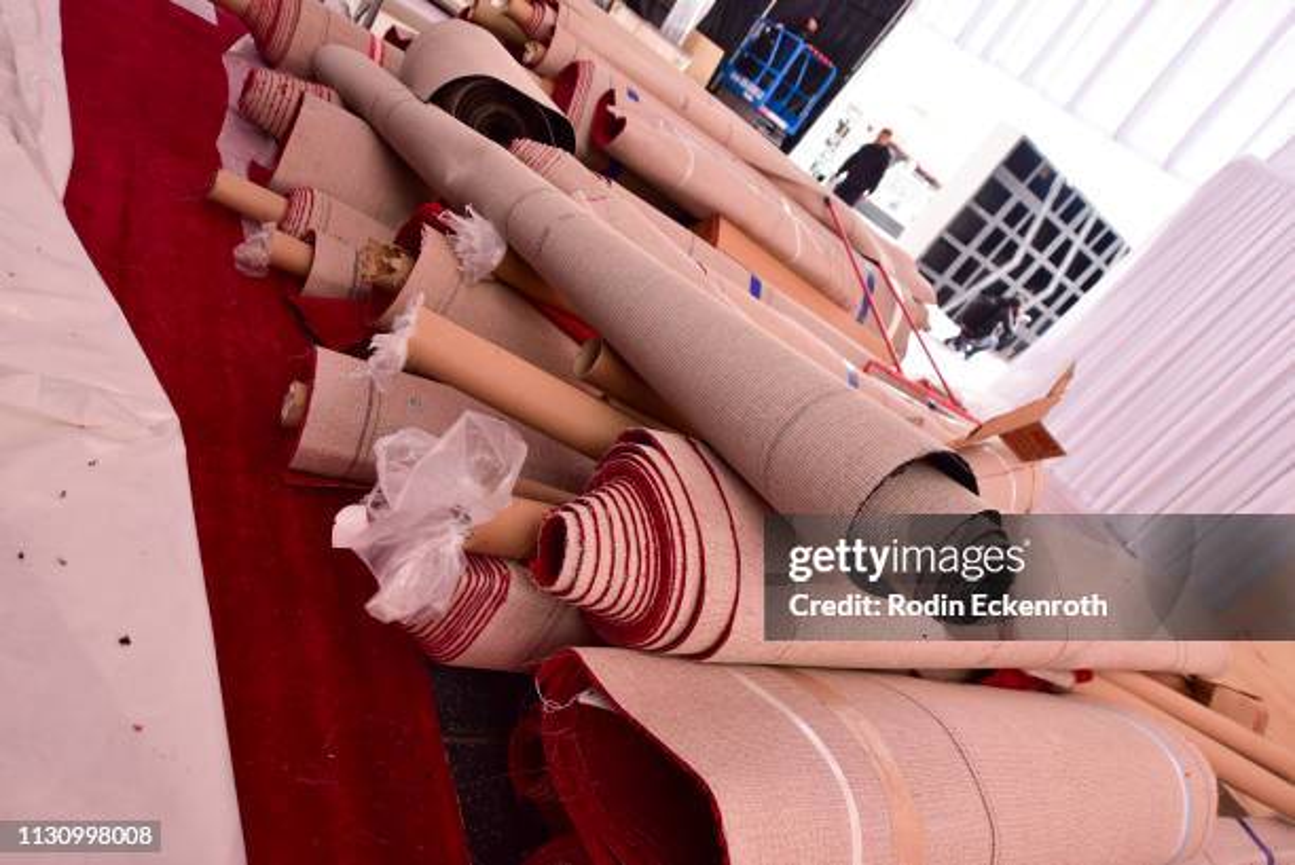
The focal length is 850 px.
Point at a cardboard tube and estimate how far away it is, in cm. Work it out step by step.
Pixel: (513, 385)
Edge pixels: (411, 335), (618, 436)
Size in the image = √((618 - 411)² + (436 - 335)²) = 230 px
Real size ≈ 58.2 cm
Depth = focal length · real size / size in the image = 850 · 58.2 / 230 = 215.1 cm
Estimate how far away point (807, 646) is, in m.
1.835
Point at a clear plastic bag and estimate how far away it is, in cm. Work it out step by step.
Pixel: (428, 510)
Edge pixels: (367, 608), (489, 417)
Size in the image = √((489 - 367)² + (608 - 417)²) = 227 px
Real size ≈ 44.2 cm
Depth = focal length · real size / size in the image = 850 · 44.2 / 227 = 165.5 cm
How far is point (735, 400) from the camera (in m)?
1.836
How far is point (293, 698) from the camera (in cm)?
172.6
